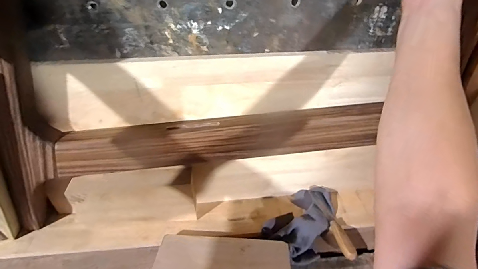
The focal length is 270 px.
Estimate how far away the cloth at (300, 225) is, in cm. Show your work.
Edges: (337, 192), (287, 244)
Actual size ≈ 16.0 cm
Size in pixels = √((337 − 287)² + (244 − 192)²) = 72 px
Depth = focal length × actual size / size in pixels = 270 × 16.0 / 72 = 60.0 cm
